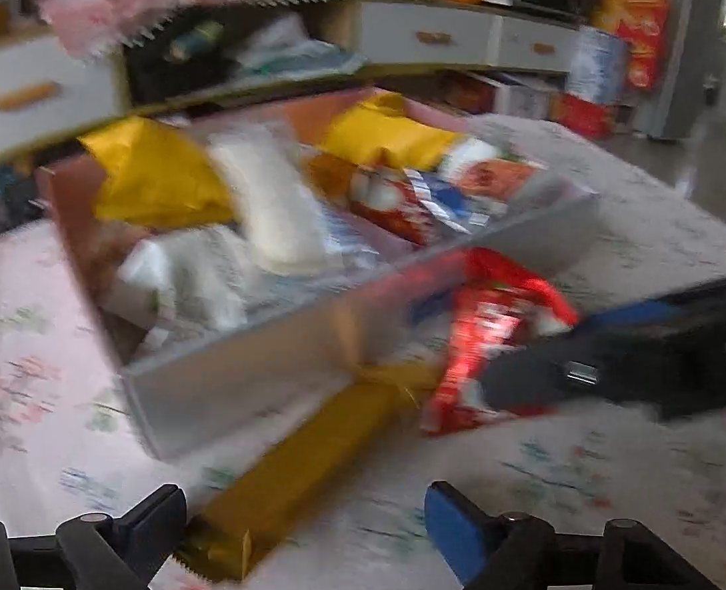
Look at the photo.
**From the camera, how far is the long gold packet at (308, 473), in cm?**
roughly 13.8 cm

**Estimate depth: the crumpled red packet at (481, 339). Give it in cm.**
roughly 17.4 cm

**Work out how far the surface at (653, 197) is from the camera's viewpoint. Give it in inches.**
roughly 15.5 in

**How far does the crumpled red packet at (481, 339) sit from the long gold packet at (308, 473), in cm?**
roughly 7.7 cm

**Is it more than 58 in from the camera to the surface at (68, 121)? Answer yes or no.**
no

